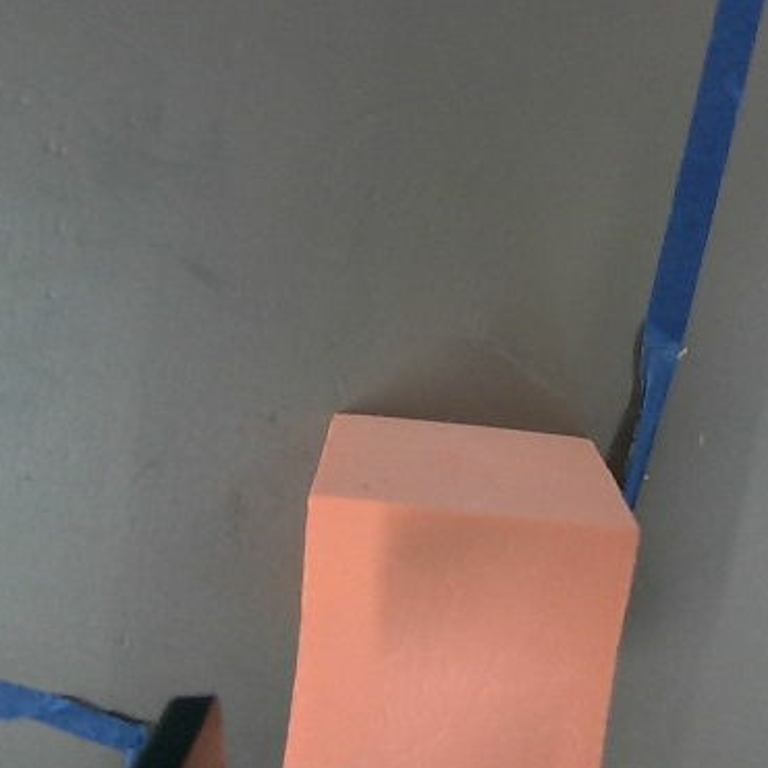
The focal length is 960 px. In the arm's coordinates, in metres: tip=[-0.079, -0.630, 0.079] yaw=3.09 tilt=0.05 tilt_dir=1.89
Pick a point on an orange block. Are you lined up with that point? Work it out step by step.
Orange block: at (472, 551)
Where the gripper would land: (501, 664)
Gap right in the image ~ -0.005 m
Gap up in the image ~ 0.022 m
Image right, in the arm's axes = (cos(yaw), sin(yaw)) = (cos(3.09), sin(3.09)) = (-0.999, 0.052)
Image up, in the arm's axes = (-sin(yaw), cos(yaw)) = (-0.052, -0.999)
Move = gap right * image right + gap up * image up = -0.005 * (-0.999, 0.052) + 0.022 * (-0.052, -0.999) = (0.004, -0.022) m
New position = tip + move = (-0.079, -0.630) + (0.004, -0.022) = (-0.075, -0.652) m
Distance to move = sqrt(0.004**2 + (-0.022)**2) = 0.022 m
Lined up (within 0.02 m)? 0.022 >= 0.02, so no
